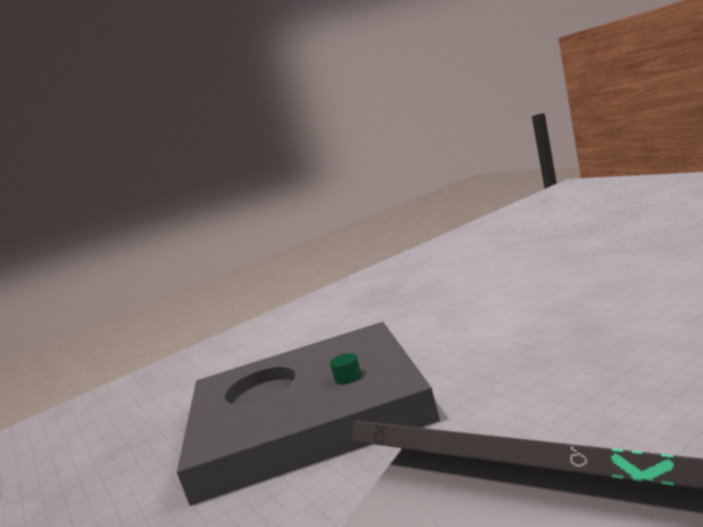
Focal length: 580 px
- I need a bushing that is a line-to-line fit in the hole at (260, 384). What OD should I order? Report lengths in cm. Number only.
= 4.2
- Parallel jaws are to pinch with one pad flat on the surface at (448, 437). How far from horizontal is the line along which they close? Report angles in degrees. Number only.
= 40
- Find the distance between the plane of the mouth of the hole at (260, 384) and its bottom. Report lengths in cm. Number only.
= 0.8
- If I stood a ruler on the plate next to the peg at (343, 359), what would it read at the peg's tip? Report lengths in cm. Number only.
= 1.1
